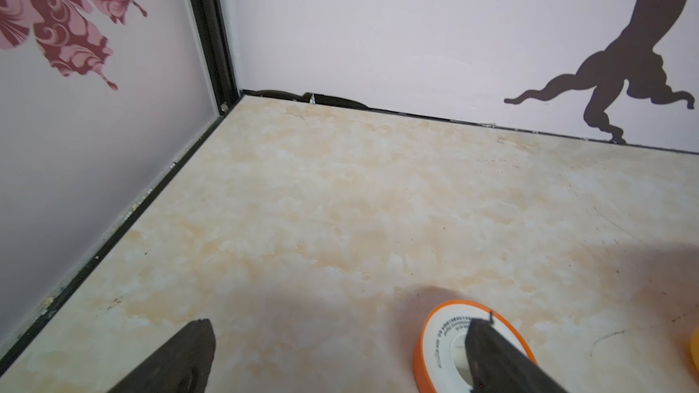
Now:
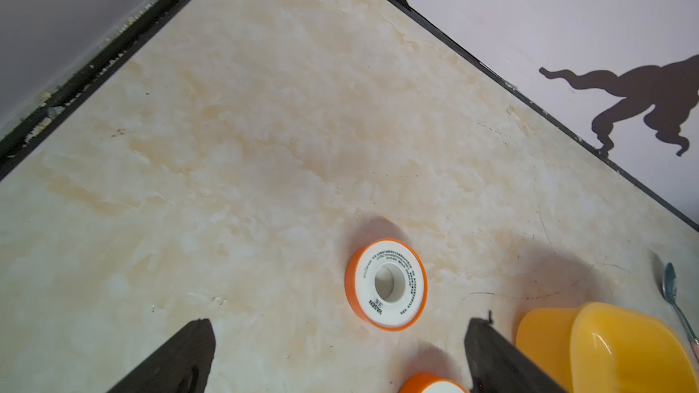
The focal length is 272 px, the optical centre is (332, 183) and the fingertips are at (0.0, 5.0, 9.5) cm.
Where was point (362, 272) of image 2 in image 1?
[434, 361]
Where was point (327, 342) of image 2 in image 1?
out of view
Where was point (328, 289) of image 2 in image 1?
out of view
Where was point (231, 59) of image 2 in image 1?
[224, 195]
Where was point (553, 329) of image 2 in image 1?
out of view
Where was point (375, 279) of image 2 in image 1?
[455, 364]
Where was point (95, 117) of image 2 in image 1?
[91, 295]
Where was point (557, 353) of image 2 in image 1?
out of view
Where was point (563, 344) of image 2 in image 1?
out of view
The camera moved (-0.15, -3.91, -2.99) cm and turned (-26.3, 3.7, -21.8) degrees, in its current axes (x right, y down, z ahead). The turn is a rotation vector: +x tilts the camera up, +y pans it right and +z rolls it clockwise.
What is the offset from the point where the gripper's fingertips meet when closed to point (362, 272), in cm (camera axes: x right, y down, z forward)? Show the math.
Same point in image 1: (434, 361)
Lens distortion: small
Corrected for the turn = (434, 361) rotated by (26.3, -3.7, 21.8) degrees = (360, 233)
Shift in y = 233 - 272 = -39 px
Pixels from centre = 233 - 183 = 50 px
Depth = (focal length * move down - pixels from centre * move ahead) / shift = (272 * (-3.91) - 50 * (-2.99)) / (-39) = (-1063.52 - (-149.5)) / (-39) = -914.02 / (-39) = 23.4 cm
Right of the camera ~ 2.6 cm
Down from the camera ~ 7.2 cm
Offset = (right, down, depth) - fingertips = (2.6, 7.2, 23.4) - (0.0, 5.0, 9.5) = (2.6, 2.2, 13.9) cm
Would the fingertips close on that exact spot? no
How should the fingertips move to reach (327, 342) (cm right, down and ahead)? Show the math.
Same point in image 1: out of view, so can't triangulate
Estimated depth ~ 23.0 cm
Right of the camera ~ -0.5 cm
Down from the camera ~ 12.6 cm
Offset = (right, down, depth) - fingertips = (-0.5, 12.6, 23.0) - (0.0, 5.0, 9.5) = (-0.5, 7.6, 13.5) cm
Would the fingertips close on that exact spot? no
